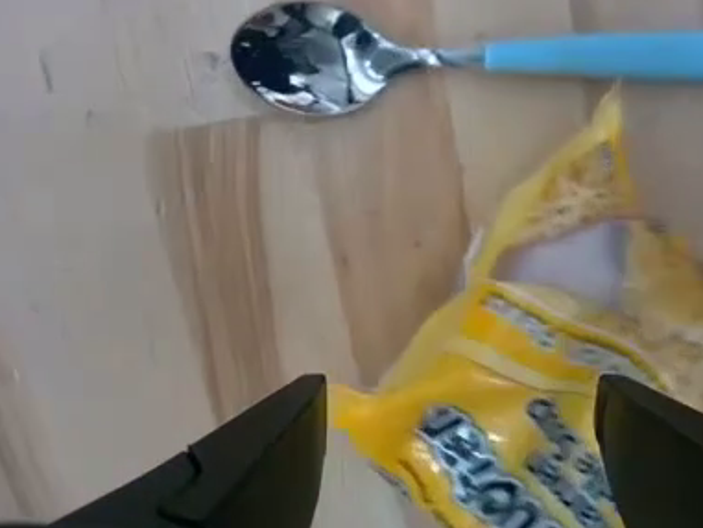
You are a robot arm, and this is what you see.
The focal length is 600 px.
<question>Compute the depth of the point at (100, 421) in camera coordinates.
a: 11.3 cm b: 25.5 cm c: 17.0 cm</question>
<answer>c: 17.0 cm</answer>
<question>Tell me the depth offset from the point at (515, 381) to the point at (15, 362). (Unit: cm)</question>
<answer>2.2 cm.</answer>
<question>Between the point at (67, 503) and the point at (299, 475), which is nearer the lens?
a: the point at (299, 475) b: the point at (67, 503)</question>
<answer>a: the point at (299, 475)</answer>
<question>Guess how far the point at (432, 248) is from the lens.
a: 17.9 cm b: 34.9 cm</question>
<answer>a: 17.9 cm</answer>
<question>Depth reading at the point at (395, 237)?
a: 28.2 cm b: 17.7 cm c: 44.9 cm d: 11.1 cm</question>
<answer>b: 17.7 cm</answer>
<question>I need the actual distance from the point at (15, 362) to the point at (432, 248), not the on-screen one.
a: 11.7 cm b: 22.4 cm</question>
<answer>a: 11.7 cm</answer>
